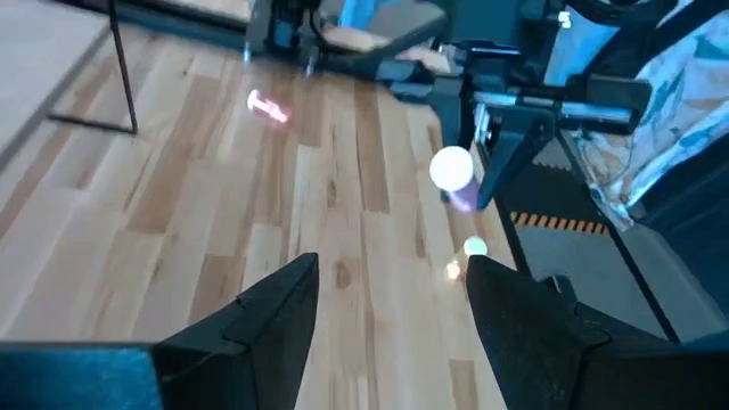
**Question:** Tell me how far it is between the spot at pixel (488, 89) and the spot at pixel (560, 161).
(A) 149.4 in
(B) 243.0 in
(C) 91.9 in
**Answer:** (C) 91.9 in

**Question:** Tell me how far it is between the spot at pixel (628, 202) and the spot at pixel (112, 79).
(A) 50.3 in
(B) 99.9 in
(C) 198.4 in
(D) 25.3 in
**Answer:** (B) 99.9 in

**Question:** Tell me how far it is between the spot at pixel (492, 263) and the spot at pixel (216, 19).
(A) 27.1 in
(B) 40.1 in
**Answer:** (A) 27.1 in

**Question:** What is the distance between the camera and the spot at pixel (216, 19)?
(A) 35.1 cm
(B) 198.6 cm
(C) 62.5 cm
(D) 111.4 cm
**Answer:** (C) 62.5 cm

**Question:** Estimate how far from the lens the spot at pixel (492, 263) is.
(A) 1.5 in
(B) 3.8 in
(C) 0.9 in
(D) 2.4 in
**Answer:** (B) 3.8 in

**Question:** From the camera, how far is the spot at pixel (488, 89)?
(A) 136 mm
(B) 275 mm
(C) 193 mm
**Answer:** (B) 275 mm

